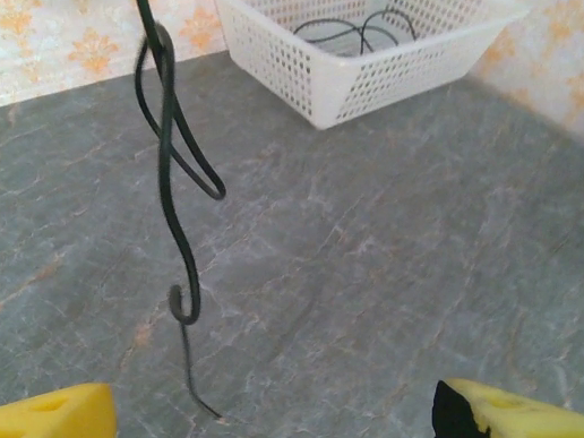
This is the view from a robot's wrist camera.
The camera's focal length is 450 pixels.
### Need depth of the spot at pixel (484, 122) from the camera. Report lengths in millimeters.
578 mm.

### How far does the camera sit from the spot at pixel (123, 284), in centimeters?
34.1 cm.

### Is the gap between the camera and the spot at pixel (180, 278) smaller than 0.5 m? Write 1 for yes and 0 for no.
1

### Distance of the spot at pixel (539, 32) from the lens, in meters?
0.625 m.

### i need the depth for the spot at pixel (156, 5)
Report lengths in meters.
0.532 m.

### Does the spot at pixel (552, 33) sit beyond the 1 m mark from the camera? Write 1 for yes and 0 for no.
0

